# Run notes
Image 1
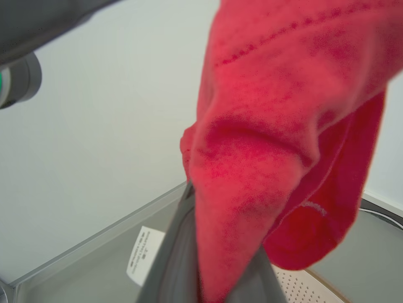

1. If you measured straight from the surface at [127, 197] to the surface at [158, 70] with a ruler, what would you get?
I get 35.4 cm.
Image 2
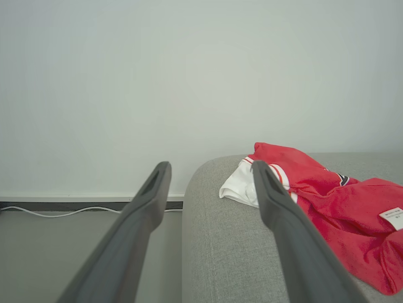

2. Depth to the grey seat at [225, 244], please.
Roughly 25.6 cm from the viewpoint.
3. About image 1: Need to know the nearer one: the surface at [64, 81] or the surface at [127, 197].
The closer one is the surface at [64, 81].
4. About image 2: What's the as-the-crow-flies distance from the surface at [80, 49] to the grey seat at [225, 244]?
48.0 cm
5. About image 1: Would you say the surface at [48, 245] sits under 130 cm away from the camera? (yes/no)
yes
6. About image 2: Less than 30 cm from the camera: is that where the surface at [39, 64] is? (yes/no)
no
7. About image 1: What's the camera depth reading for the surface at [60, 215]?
52.2 cm, roughly.
